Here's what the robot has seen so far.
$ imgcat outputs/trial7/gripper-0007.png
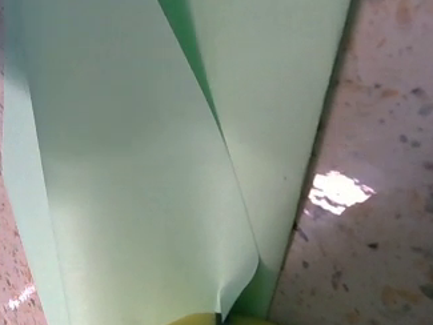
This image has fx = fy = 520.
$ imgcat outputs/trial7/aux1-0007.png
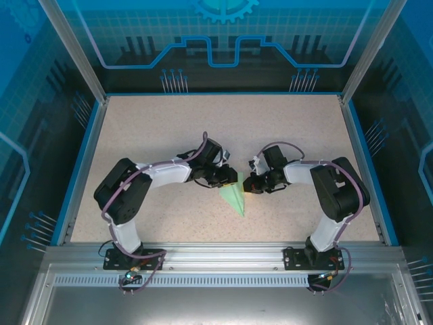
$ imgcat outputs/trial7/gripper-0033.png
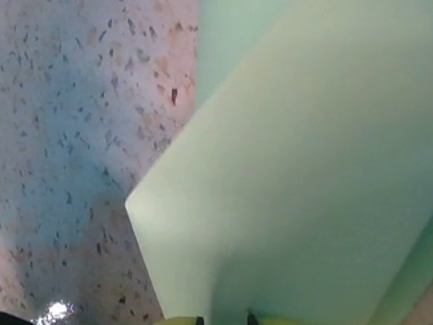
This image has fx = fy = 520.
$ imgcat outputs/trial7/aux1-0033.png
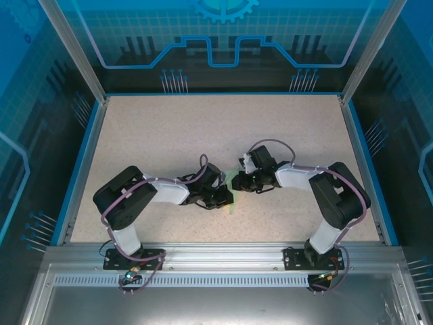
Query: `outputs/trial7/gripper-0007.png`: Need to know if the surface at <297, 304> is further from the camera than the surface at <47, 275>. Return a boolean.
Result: False
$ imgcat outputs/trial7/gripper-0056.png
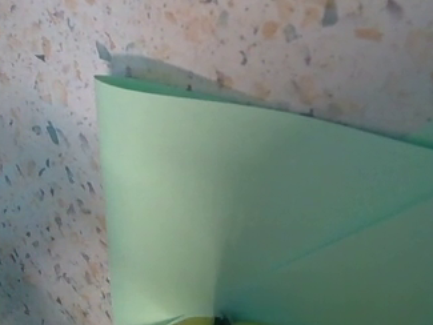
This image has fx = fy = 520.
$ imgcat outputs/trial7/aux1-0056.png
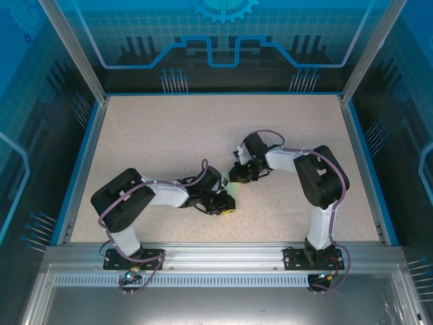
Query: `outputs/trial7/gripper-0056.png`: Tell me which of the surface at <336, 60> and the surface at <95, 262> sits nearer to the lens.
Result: The surface at <336, 60>.
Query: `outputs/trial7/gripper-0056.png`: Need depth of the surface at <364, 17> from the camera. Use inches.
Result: Roughly 2.4 inches.
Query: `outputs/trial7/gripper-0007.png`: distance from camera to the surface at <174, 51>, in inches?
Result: Roughly 3.3 inches.
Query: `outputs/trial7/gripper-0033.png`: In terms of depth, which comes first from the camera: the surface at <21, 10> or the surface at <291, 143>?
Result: The surface at <291, 143>.
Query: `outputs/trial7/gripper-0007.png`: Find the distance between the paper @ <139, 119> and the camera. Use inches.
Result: Roughly 3.6 inches.
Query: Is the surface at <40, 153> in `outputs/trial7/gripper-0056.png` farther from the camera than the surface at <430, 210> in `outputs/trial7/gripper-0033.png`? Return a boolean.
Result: True
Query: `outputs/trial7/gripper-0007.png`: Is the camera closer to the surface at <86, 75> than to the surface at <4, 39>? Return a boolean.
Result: True
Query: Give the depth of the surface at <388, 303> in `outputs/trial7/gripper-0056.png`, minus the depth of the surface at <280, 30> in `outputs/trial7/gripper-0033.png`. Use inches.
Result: -0.9 inches.
